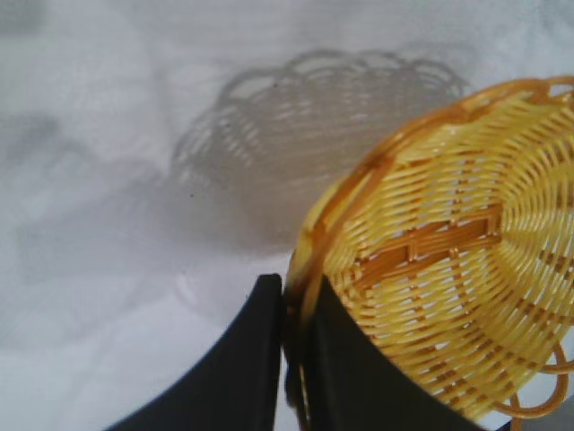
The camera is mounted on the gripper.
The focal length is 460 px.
point column 257, row 102 z-depth: 17.2cm
est. distance point column 213, row 160 to point column 218, row 160: 0.2cm
sensor-to-point column 218, row 160 distance: 17.0cm
